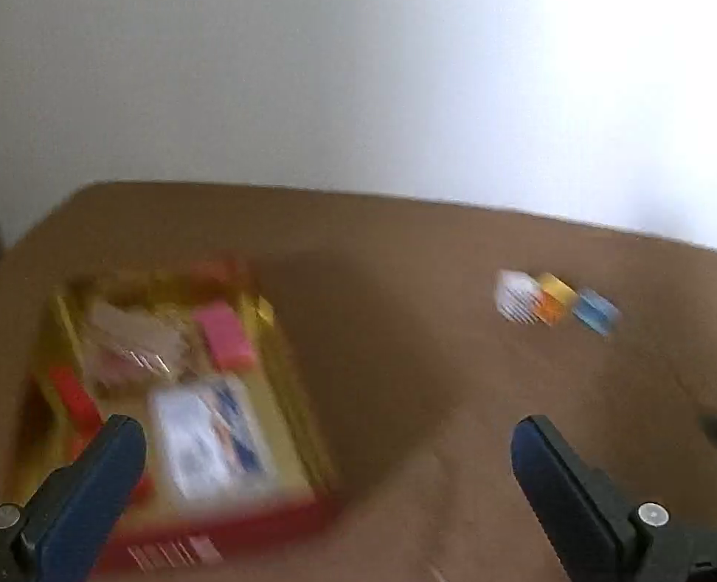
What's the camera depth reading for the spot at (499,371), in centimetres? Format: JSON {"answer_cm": 39.1}
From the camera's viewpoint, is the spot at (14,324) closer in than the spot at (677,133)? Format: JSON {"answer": true}
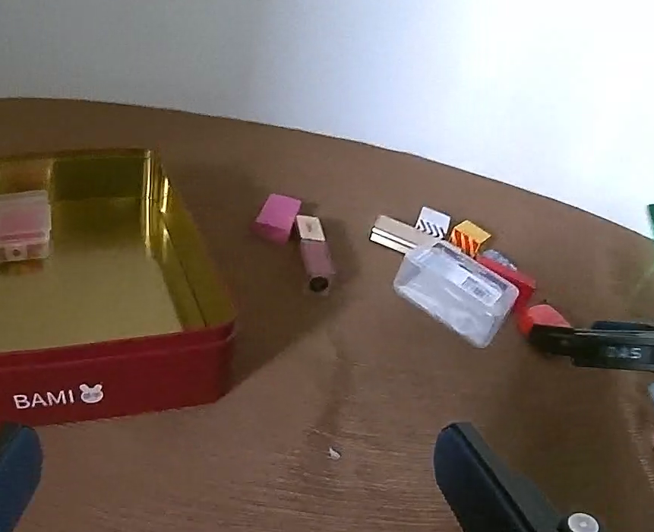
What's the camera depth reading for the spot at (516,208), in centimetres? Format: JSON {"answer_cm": 63.4}
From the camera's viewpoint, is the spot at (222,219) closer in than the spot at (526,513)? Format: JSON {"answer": false}
